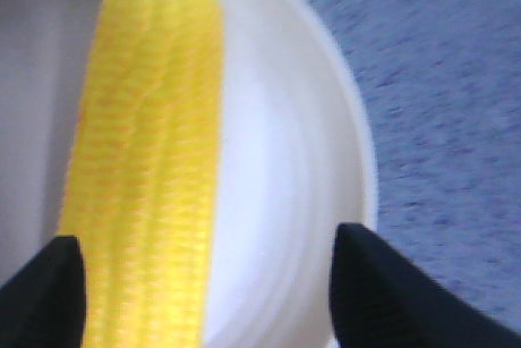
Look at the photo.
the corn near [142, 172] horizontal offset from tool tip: Left: 0.019 m.
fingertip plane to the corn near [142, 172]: 0.046 m.
